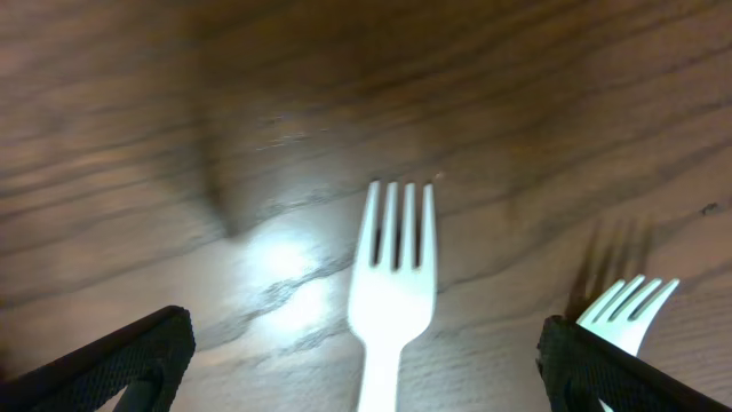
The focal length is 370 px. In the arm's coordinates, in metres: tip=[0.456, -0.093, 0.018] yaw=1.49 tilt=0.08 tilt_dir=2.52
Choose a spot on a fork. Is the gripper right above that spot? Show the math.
Fork: pixel (392, 287)
Where the gripper would land: (359, 281)
Error right in the picture: about 0.010 m
Error up in the picture: about -0.002 m
Picture right, in the arm's axes = (cos(yaw), sin(yaw)) = (cos(1.49), sin(1.49)) = (0.081, 0.997)
Picture up, in the arm's axes = (-sin(yaw), cos(yaw)) = (-0.997, 0.081)
Move = error right * picture right + error up * picture up = 0.010 * (0.081, 0.997) + (-0.002) * (-0.997, 0.081) = (0.003, 0.010) m
Target = tip + move = (0.456, -0.093) + (0.003, 0.010) = (0.459, -0.083) m
Distance to move = sqrt(0.003^2 + 0.010^2) = 0.010 m
Lined up (within 0.02 m)? 0.010 < 0.02, so yes
